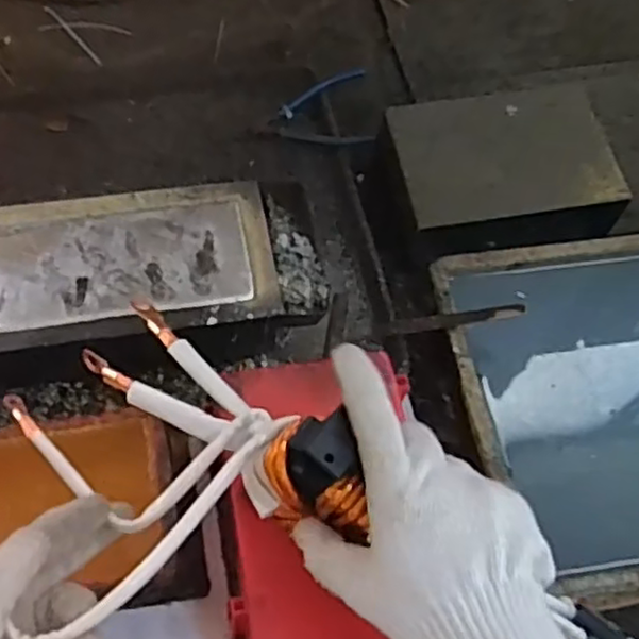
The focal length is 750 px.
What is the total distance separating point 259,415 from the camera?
1.474 feet

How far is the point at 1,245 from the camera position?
0.62 meters

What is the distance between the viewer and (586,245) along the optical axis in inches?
27.58

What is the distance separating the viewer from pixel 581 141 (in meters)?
0.76

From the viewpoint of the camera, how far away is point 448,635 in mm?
340

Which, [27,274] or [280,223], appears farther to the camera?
[280,223]

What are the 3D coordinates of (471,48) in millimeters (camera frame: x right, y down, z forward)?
(185, -333, 938)

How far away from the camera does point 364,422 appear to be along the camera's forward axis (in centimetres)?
37.8

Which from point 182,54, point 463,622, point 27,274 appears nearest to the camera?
point 463,622

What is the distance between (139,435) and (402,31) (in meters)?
0.62

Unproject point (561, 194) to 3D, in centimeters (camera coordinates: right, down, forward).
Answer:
(22.4, -11.7, 71.9)

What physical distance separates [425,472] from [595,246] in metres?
0.40

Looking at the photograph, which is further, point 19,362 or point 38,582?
point 19,362

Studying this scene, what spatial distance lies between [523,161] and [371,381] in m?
0.43

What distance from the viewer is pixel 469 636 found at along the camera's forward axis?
13.27 inches

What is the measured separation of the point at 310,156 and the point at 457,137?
15.3 cm

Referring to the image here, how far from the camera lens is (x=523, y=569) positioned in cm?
35.6

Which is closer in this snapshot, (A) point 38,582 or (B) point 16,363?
(A) point 38,582

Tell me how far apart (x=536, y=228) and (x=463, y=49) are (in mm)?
303

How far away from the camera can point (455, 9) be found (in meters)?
0.97

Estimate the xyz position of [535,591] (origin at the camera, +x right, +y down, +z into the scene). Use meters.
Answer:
(0.099, 0.126, 0.356)

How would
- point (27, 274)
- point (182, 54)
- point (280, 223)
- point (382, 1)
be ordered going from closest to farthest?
point (27, 274), point (280, 223), point (182, 54), point (382, 1)

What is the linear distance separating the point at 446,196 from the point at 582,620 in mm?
400
